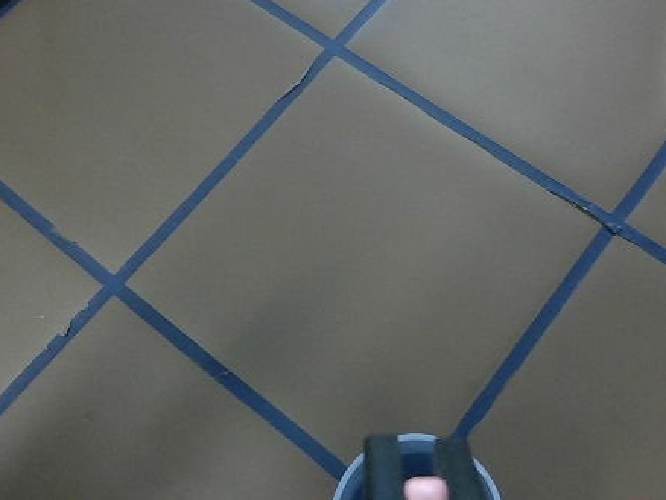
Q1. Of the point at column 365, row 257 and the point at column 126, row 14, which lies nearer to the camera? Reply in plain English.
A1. Between the point at column 365, row 257 and the point at column 126, row 14, the one that comes first in depth is the point at column 365, row 257.

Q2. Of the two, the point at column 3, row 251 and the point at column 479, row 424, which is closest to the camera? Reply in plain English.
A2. Of the point at column 3, row 251 and the point at column 479, row 424, nearest the camera position is the point at column 479, row 424.

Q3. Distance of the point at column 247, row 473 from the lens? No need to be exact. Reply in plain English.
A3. The point at column 247, row 473 appears at a camera distance of 0.44 m.

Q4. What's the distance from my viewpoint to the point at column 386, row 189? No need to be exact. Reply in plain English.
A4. The z-distance from the camera to the point at column 386, row 189 is 0.49 m.

